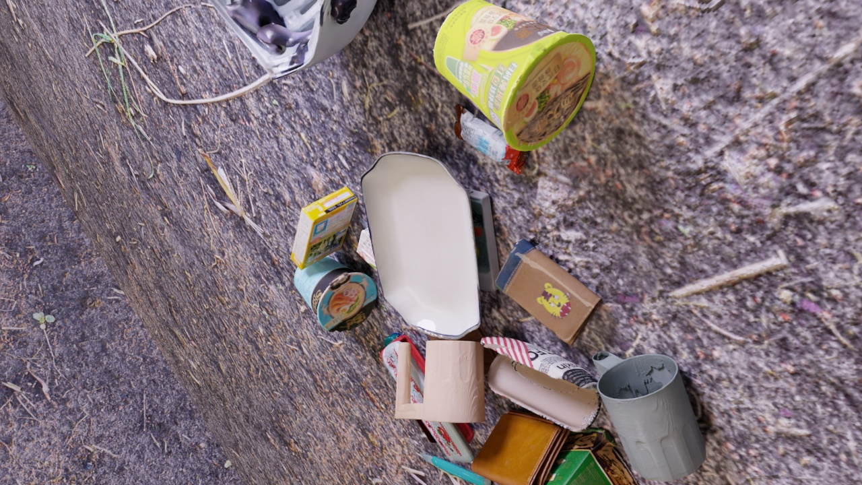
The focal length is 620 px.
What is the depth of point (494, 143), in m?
0.665
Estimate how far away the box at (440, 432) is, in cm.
93.3
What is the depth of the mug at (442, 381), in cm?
83.3
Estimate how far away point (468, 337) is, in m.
0.891
